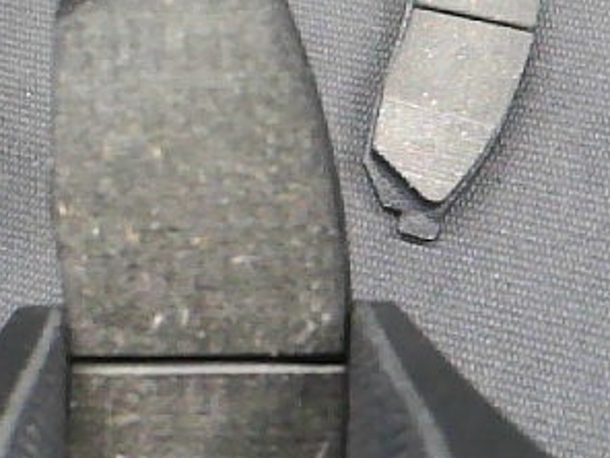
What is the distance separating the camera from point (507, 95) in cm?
27.7

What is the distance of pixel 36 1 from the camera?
296mm

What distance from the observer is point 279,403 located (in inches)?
4.94

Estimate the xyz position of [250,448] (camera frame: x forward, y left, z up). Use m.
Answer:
(0.126, 0.007, -0.026)

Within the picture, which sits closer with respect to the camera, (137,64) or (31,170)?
(137,64)

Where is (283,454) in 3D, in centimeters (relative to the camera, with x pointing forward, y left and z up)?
(12.7, 0.3, -2.7)

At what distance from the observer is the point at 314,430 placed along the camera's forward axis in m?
0.13

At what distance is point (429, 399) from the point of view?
9.7 centimetres

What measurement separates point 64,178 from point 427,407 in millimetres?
51

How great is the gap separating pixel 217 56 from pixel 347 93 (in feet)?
0.57

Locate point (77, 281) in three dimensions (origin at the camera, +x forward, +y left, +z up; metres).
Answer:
(0.121, 0.027, -0.006)

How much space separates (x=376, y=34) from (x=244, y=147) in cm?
18.2

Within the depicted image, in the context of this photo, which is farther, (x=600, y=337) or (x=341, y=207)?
(x=600, y=337)

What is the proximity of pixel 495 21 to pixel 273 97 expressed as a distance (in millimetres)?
176

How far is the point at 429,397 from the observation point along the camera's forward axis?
97 millimetres

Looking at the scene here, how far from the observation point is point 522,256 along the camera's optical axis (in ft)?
0.93

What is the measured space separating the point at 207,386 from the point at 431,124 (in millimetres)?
164

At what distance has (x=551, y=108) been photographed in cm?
29.1

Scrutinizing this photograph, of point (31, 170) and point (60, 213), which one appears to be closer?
point (60, 213)

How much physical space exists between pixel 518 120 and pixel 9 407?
8.72 inches

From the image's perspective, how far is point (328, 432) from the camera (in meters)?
0.13
